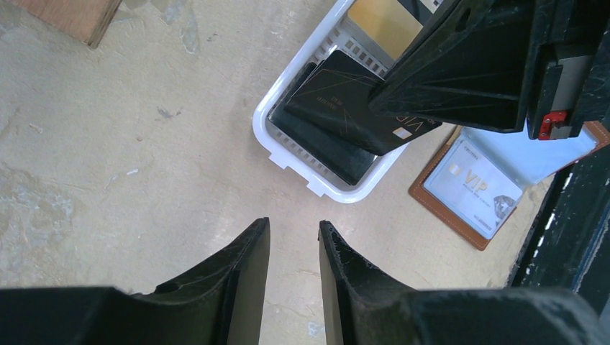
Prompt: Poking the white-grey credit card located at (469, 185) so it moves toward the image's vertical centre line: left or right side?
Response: right

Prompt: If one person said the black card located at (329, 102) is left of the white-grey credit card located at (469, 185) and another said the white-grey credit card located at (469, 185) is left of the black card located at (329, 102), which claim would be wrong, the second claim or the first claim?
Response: the second claim

